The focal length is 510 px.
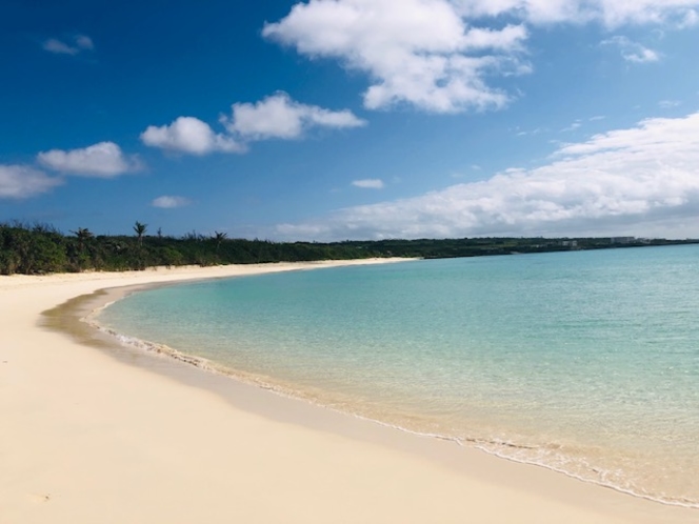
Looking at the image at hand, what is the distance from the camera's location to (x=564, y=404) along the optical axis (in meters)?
7.59

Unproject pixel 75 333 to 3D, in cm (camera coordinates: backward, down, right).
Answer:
(-1541, 216, -835)

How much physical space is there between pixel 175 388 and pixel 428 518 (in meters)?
5.73

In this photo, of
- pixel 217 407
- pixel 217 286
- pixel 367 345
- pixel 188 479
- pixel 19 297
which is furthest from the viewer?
pixel 217 286

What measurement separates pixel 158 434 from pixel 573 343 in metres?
10.7

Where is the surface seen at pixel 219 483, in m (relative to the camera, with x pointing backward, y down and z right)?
(-4.52, 1.98, -1.16)

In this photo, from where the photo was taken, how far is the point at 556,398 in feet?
26.0

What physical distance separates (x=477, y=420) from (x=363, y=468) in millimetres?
2542

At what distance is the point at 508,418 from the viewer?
6992 mm

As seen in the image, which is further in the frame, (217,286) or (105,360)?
(217,286)

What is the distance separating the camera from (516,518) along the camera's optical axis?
3.96 m

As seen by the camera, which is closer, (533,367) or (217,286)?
(533,367)

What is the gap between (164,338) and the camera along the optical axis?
1534 centimetres

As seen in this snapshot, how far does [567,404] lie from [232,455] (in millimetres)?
5059

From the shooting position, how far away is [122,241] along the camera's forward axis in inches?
2547

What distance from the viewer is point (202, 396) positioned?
7980 mm

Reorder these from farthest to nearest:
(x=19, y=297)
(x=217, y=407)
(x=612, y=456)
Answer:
(x=19, y=297) > (x=217, y=407) > (x=612, y=456)

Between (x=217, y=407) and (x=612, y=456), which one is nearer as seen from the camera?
(x=612, y=456)

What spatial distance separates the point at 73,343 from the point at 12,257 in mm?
33121

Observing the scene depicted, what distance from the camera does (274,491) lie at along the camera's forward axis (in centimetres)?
436

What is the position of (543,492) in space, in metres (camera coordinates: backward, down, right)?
(-4.49, 2.05, 1.72)

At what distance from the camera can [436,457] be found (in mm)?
5410

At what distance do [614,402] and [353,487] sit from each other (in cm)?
503
